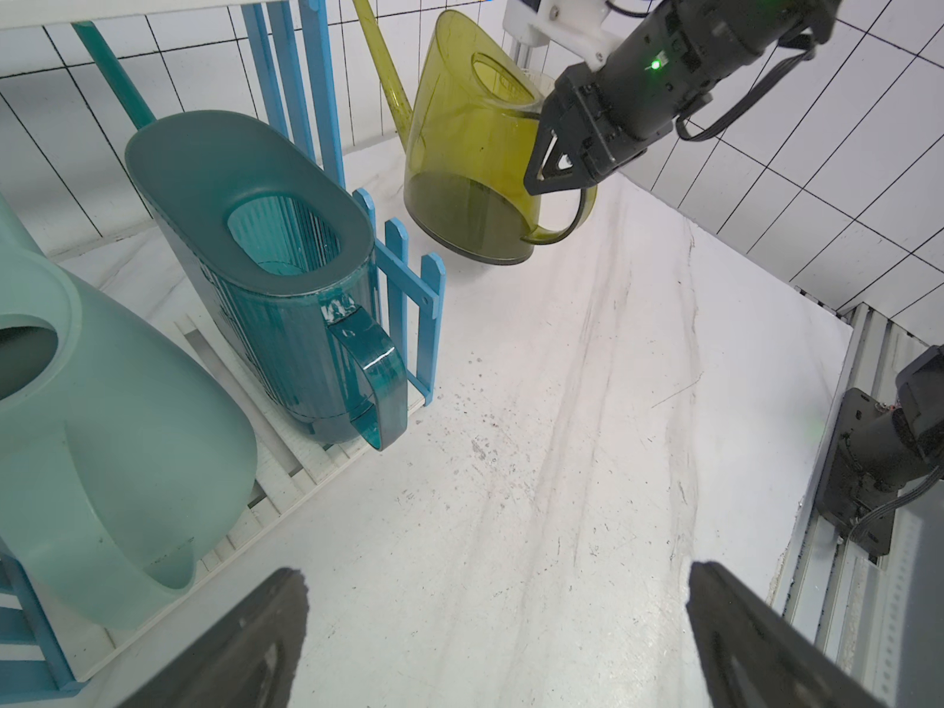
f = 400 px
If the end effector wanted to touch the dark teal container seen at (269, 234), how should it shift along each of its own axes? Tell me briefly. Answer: 4.8in to the left, 1.6in up and 6.9in forward in the hand's frame.
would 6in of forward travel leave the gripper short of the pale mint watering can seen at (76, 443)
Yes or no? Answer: No
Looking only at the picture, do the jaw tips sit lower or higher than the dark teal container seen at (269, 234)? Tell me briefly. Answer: In the picture, the jaw tips appear lower than the dark teal container seen at (269, 234).
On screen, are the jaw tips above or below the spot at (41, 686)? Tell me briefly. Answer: In the picture, the jaw tips are above the spot at (41, 686).
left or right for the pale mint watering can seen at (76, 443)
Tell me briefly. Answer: Left, I think.
